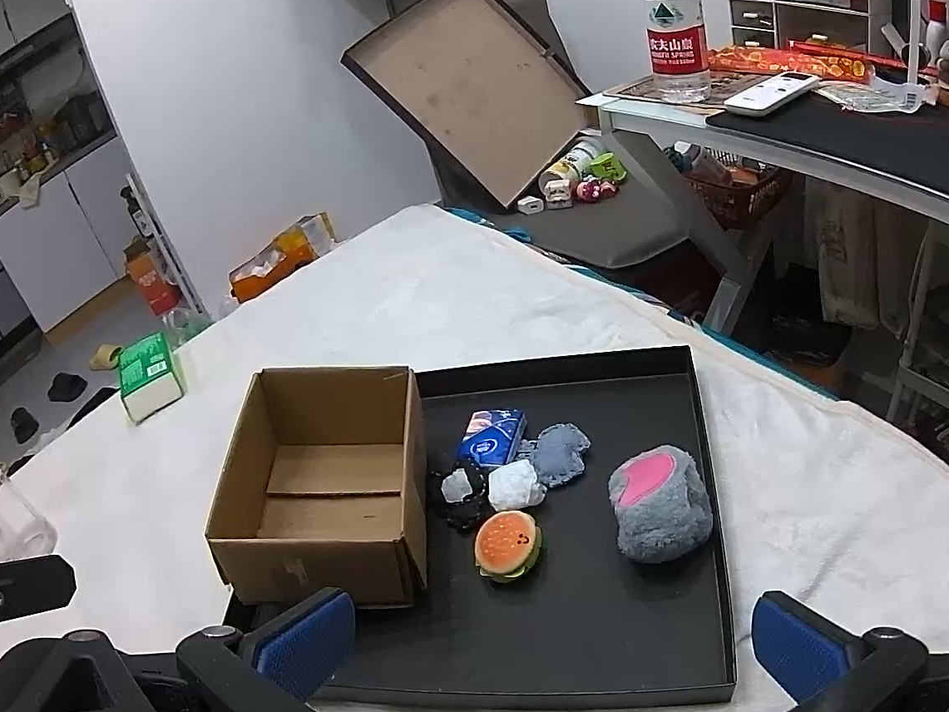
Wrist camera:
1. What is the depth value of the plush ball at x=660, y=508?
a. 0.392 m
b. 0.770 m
a
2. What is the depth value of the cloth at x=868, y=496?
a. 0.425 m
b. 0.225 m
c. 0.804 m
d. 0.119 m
a
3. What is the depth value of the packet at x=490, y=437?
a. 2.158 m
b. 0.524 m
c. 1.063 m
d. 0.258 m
b
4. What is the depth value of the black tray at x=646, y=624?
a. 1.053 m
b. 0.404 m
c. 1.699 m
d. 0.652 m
b
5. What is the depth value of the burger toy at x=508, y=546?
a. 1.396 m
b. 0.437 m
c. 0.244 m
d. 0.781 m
b
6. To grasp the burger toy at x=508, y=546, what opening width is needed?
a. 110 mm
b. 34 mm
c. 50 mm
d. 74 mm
c
